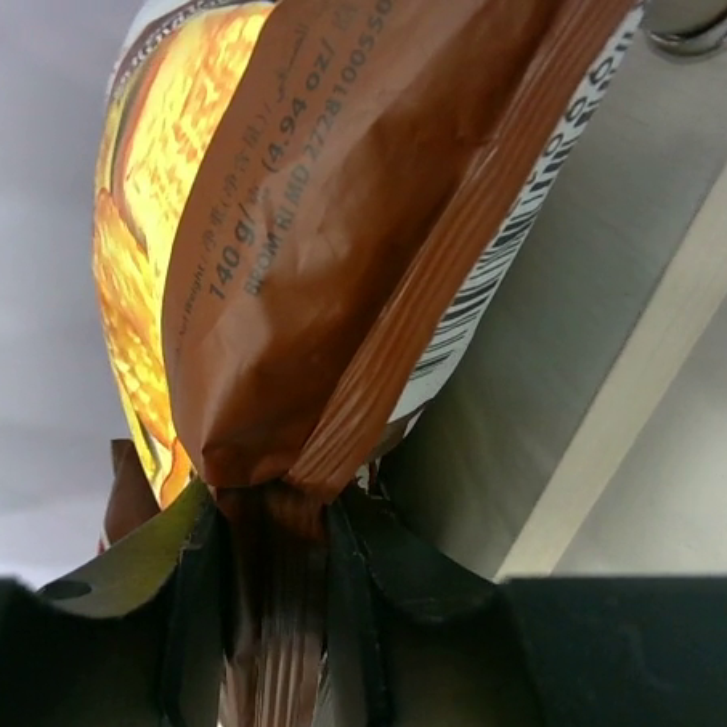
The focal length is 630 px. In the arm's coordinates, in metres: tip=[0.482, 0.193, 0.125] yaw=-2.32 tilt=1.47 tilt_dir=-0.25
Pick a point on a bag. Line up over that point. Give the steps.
Bag: pixel (326, 172)
Spot straight below the gripper: (463, 474)
Gap right in the image ~ 0.078 m (measured in the arm's xy plane; from this camera angle, the point appears left of the landing spot)
Gap up in the image ~ 0.033 m
Image right, in the arm's axes = (cos(yaw), sin(yaw)) = (cos(-2.32), sin(-2.32)) = (-0.681, -0.732)
Image up, in the arm's axes = (-sin(yaw), cos(yaw)) = (0.732, -0.681)
Move = gap right * image right + gap up * image up = 0.078 * (-0.681, -0.732) + 0.033 * (0.732, -0.681) = (-0.029, -0.080) m
New position = tip + move = (0.482, 0.193) + (-0.029, -0.080) = (0.453, 0.113) m
Distance to move = sqrt((-0.029)**2 + (-0.080)**2) = 0.085 m
Lined up already (within 0.02 m)? 0.085 >= 0.02, so no
